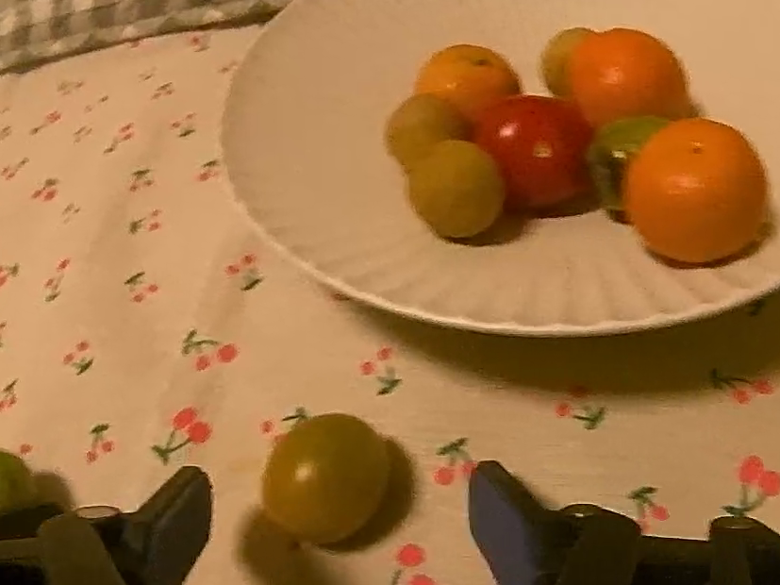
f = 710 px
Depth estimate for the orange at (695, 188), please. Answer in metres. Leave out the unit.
0.142
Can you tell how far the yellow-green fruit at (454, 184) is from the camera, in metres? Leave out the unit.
0.178
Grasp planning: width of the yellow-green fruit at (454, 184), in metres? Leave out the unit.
0.024
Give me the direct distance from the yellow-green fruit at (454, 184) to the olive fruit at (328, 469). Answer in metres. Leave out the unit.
0.078
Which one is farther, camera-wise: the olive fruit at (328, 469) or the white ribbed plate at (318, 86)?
white ribbed plate
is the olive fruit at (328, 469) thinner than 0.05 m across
Yes
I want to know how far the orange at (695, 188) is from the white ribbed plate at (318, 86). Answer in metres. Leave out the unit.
0.140
